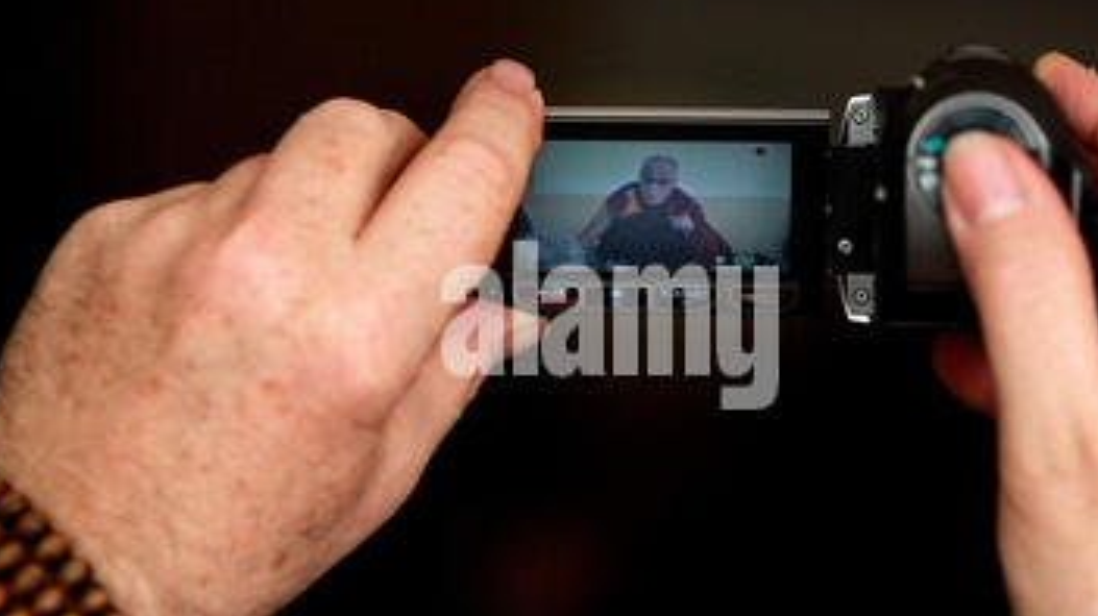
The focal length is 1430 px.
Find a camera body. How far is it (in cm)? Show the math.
Location: (783, 198)
Edges: (514, 229), (1077, 154)
Size in pixels = √((1077 − 514)² + (229 − 154)²) = 568 px
True size ≈ 12.7 cm
Distance from the camera = focal length × true size ÷ size in pixels = 1430 × 12.7 ÷ 568 = 32.0 cm
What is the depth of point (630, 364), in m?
0.36
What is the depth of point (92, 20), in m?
0.36
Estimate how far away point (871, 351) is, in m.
0.36
